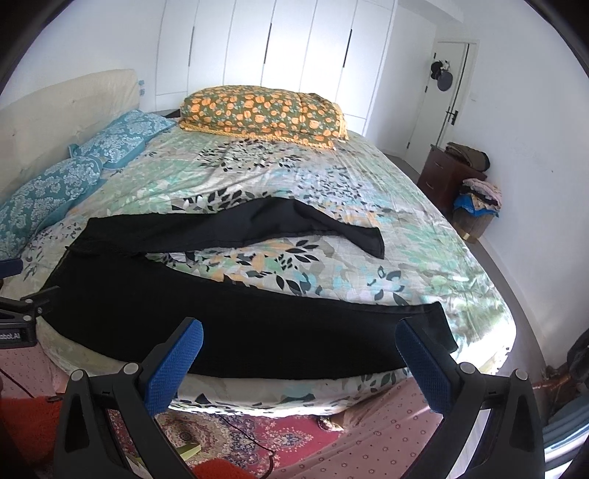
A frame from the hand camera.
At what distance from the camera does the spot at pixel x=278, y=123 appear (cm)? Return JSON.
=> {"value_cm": 104.4}
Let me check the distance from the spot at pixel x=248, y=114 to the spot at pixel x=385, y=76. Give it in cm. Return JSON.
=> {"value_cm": 234.7}
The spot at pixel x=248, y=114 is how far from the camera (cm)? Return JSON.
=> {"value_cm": 100.3}
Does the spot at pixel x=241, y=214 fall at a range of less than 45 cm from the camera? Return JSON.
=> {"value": false}
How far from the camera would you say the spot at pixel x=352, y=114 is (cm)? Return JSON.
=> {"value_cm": 208.5}
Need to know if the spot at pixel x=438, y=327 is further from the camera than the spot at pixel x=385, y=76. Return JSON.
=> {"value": false}
